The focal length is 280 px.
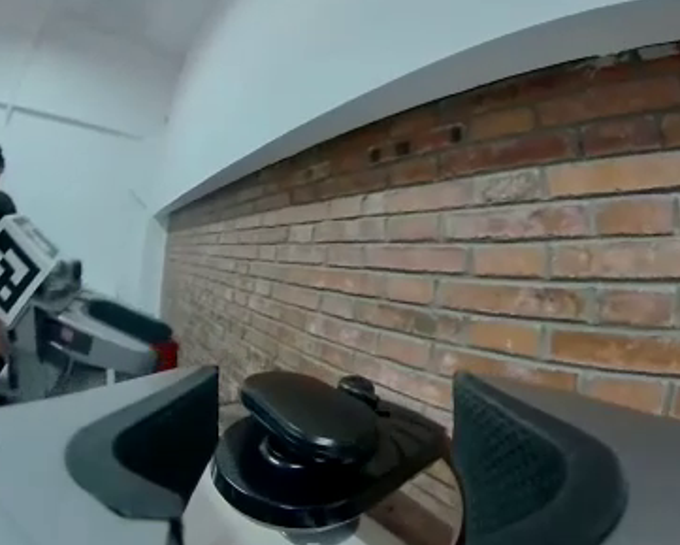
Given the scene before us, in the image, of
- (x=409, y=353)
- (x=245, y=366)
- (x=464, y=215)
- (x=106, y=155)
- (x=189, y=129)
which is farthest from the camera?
(x=106, y=155)

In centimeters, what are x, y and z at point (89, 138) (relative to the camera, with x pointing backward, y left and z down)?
(-192.4, 233.8, -118.0)

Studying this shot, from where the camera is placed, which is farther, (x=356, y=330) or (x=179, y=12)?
(x=179, y=12)

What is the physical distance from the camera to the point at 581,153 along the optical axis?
32.2 centimetres

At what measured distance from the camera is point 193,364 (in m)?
1.479

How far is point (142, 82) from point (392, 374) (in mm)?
3381

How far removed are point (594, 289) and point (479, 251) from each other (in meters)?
0.180

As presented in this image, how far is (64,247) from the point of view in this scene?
6.299ft

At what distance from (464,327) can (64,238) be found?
9.977ft

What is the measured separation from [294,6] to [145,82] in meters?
2.599

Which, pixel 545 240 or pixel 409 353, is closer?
pixel 545 240

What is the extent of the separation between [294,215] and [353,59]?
0.473 meters

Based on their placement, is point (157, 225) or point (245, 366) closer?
point (245, 366)

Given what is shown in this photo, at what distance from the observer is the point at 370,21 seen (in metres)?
0.437

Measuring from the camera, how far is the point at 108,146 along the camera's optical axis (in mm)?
2054

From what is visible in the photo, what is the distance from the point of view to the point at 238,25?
3.574ft

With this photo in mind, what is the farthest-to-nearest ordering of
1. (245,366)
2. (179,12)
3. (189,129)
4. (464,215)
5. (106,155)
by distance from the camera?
(106,155) > (179,12) > (189,129) > (245,366) > (464,215)

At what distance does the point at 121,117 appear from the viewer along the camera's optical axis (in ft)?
6.828

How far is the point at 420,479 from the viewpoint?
45.4 centimetres

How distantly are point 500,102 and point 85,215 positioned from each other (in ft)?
10.019

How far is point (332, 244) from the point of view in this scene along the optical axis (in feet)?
2.298

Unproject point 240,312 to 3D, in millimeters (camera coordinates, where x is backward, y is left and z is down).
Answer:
(-1062, 382, 157)

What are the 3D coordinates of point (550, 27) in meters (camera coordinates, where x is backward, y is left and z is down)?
(-0.233, -0.273, -0.298)
